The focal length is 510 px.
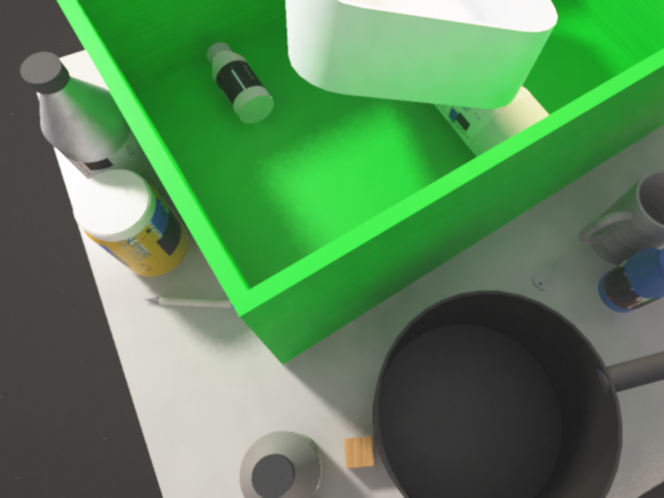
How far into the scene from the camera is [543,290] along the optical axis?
54.8 cm

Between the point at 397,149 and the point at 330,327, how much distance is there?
0.238m

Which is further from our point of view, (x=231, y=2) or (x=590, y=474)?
(x=231, y=2)

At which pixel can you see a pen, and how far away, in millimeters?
(192,301), 551 millimeters

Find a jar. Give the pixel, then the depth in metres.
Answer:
(131, 222), 0.469 metres

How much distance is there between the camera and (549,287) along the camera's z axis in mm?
548

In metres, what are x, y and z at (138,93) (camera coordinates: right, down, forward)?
(-0.236, -0.192, 0.653)

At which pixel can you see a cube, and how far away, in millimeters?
[359,452], 477 millimeters

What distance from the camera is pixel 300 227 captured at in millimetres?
583

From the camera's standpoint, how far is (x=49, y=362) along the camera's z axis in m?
1.308

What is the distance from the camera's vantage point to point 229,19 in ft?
2.092

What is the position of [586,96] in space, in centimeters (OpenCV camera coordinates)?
(19.5, -11.7, 37.8)

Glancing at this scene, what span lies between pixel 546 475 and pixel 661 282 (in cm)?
21.6

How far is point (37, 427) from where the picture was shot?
1256mm

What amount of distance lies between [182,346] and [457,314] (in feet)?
0.933

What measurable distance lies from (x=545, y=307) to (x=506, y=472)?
17.7 cm

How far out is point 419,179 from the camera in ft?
1.969

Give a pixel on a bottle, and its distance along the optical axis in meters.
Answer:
[85,122], 0.447 meters

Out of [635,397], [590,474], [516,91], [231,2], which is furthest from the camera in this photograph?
[231,2]

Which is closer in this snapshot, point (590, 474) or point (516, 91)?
point (590, 474)

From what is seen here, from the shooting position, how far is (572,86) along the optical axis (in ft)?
2.102
